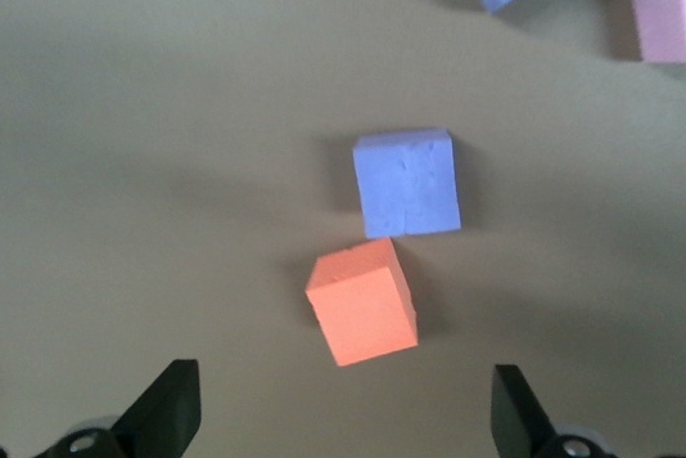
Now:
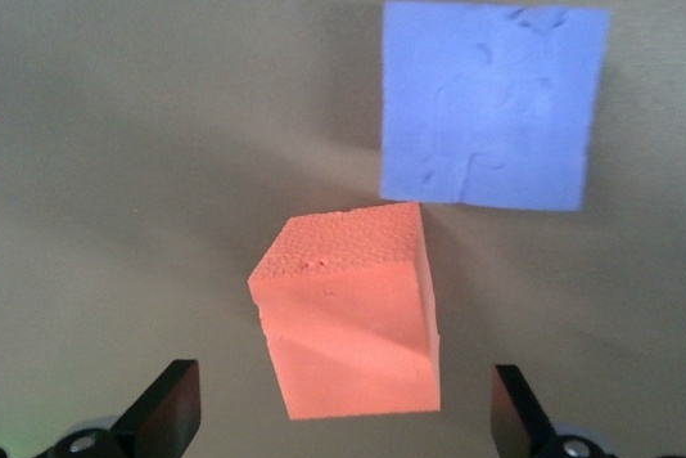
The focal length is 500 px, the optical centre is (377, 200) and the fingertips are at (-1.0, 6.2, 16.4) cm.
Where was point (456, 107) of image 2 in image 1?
[394, 189]
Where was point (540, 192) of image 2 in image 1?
[441, 223]
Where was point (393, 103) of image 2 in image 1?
[364, 192]
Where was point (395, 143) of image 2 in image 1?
[368, 210]
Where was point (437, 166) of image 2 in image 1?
[390, 218]
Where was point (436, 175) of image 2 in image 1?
[390, 223]
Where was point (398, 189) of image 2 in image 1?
[374, 232]
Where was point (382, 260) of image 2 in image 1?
[372, 270]
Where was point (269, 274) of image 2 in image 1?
[315, 286]
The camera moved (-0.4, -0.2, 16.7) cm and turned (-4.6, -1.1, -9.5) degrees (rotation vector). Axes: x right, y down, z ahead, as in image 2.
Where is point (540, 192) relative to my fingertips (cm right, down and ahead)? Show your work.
In image 1: (441, 223)
Lens distortion: small
Corrected for the turn = (441, 223) rotated by (4.6, 1.1, 9.5) degrees = (449, 194)
Shift in x = 449 - 540 = -91 px
Pixels from centre = 449 - 377 = 72 px
Depth = (focal length · move right - pixels from centre · move ahead) / shift = (500 · (-0.4) - 72 · 16.7) / (-91) = (-200 - 1202.4) / (-91) = -1402.4 / (-91) = 15.4 cm
Right of the camera = (x - centre x) · depth / focal length = (540 - 377) · 15.4 / 500 = 5.0 cm
Down from the camera = (y - centre y) · depth / focal length = (192 - 200) · 15.4 / 500 = -0.2 cm
From the fingertips = (right, down, depth) - fingertips = (5.0, -0.2, 15.4) - (-1.0, 6.2, 16.4) = (6.0, -6.4, -1.0) cm
Would the fingertips close on that exact spot? no
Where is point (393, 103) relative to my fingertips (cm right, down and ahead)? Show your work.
In image 1: (364, 192)
Lens distortion: small
Corrected for the turn = (364, 192) rotated by (4.6, 1.1, 9.5) degrees = (378, 151)
Shift in y = 151 - 103 = 48 px
Pixels from centre = 151 - 200 = -49 px
Depth = (focal length · move down - pixels from centre · move ahead) / shift = (500 · (-0.2) - (-49) · 16.7) / 48 = (-100 - (-818.3)) / 48 = 718.3 / 48 = 15.0 cm
Right of the camera = (x - centre x) · depth / focal length = (393 - 377) · 15.0 / 500 = 0.5 cm
Down from the camera = (y - centre y) · depth / focal length = (103 - 200) · 15.0 / 500 = -2.9 cm
From the fingertips = (right, down, depth) - fingertips = (0.5, -2.9, 15.0) - (-1.0, 6.2, 16.4) = (1.5, -9.1, -1.4) cm
Would the fingertips close on that exact spot? no
